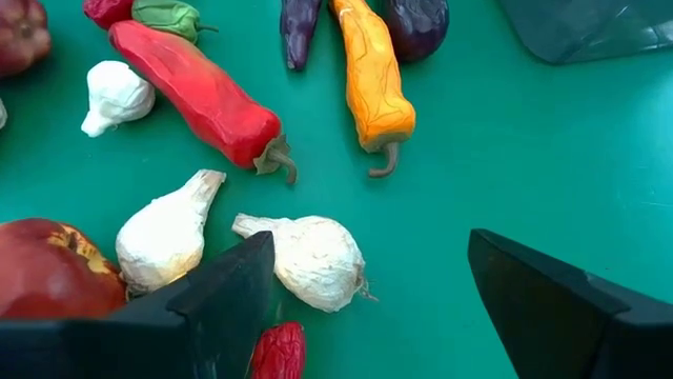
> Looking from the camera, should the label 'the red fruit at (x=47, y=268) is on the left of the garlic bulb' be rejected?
No
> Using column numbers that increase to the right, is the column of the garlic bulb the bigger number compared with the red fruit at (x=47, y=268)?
Yes
